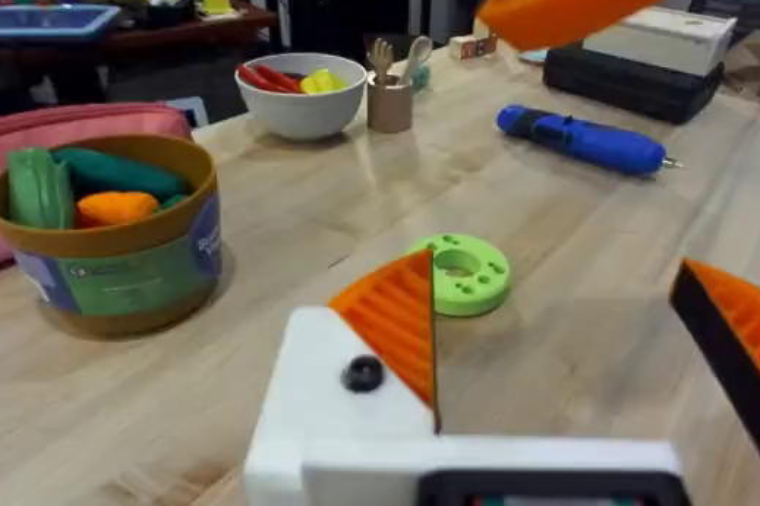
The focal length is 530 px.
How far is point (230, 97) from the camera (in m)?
3.129
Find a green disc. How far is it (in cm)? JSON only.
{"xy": [470, 263], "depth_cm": 45.0}
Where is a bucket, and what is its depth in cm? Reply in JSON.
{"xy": [122, 277], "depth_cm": 34.0}
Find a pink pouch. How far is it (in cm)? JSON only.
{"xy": [44, 127], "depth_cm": 44.8}
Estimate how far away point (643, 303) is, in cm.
44.1
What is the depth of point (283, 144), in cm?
64.0
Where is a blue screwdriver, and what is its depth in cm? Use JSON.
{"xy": [620, 149], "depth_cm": 60.4}
